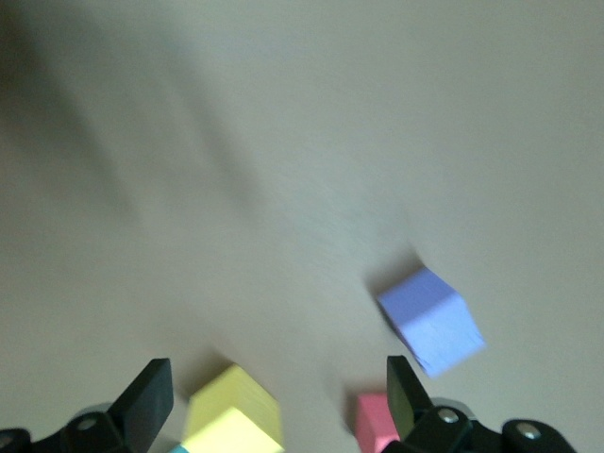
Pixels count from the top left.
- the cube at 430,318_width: 2.4in
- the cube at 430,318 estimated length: 3.4in
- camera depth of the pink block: 13.7in
